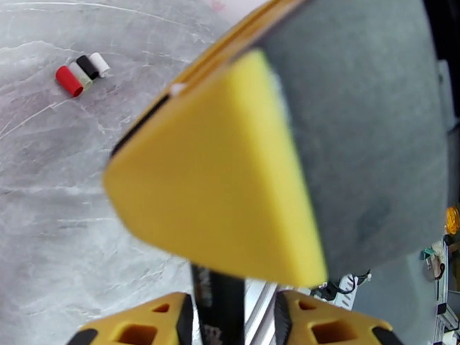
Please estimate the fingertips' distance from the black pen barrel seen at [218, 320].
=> 0.017 m
